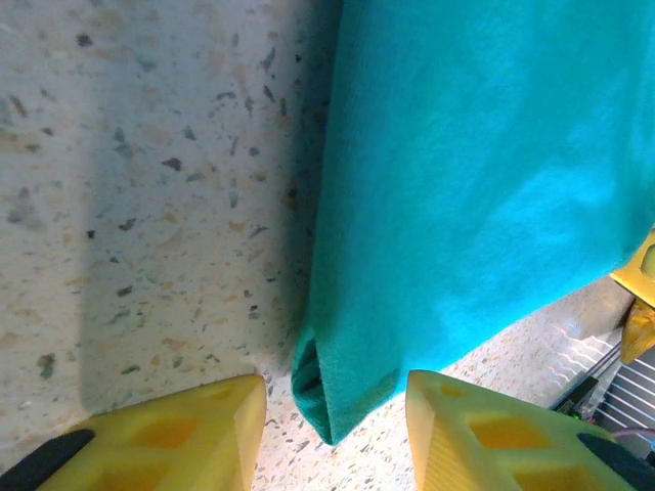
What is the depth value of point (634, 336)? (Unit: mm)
About 404 mm
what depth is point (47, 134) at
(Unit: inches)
About 1.9 in
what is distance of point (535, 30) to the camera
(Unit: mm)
About 78 mm
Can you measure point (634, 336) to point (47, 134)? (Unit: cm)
About 51.0 cm
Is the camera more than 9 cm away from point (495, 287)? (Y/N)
Y
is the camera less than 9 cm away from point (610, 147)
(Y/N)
N
